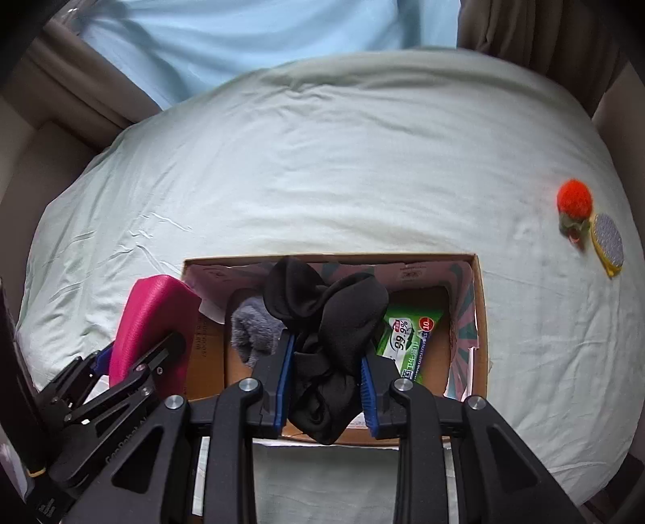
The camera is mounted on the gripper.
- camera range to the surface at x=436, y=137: 0.335 m
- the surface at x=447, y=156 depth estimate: 0.323 m
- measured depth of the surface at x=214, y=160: 0.430 m
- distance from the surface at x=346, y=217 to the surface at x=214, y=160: 0.311 m
